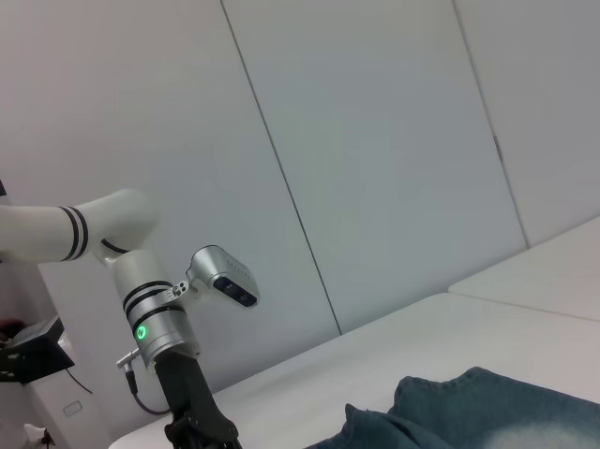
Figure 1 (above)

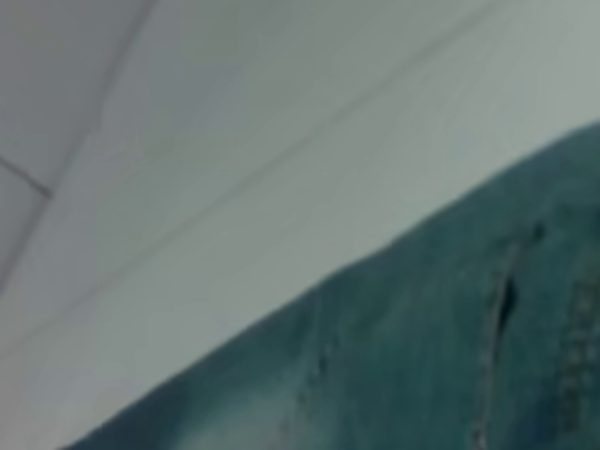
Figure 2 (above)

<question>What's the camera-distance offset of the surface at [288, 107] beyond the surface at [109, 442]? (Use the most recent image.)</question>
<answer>10.8 cm</answer>
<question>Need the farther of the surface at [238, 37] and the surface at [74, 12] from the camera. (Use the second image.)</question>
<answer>The surface at [74, 12]</answer>
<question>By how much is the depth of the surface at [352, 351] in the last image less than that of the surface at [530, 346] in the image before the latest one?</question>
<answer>17.0 cm</answer>
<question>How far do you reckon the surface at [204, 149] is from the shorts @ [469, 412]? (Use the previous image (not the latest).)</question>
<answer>54.6 cm</answer>
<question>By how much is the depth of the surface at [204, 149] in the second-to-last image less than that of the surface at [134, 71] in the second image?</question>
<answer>30.4 cm</answer>
